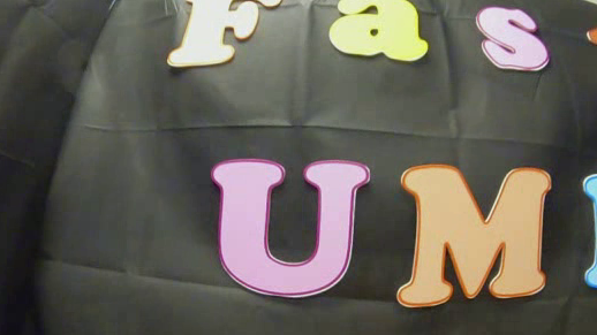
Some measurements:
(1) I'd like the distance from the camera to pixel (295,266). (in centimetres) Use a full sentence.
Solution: Pixel (295,266) is at a depth of 63 centimetres.
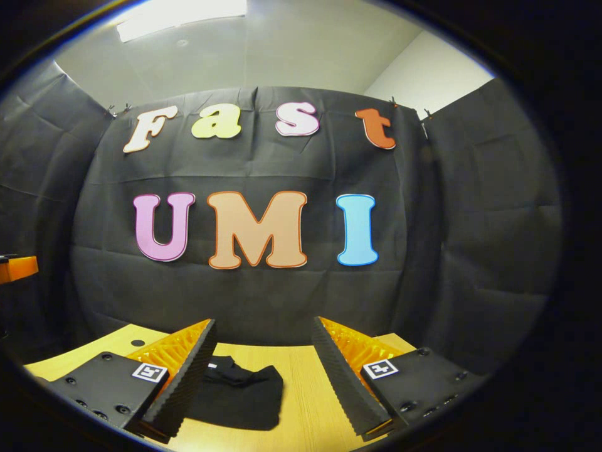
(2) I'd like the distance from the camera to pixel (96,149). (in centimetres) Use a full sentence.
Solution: Pixel (96,149) is at a depth of 65 centimetres.
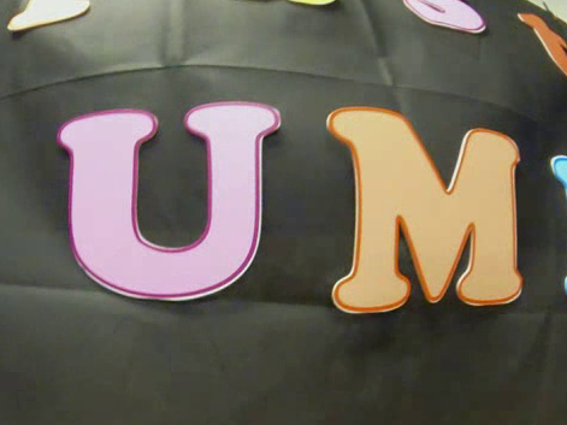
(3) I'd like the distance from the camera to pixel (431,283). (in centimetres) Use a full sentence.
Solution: Pixel (431,283) is at a depth of 47 centimetres.
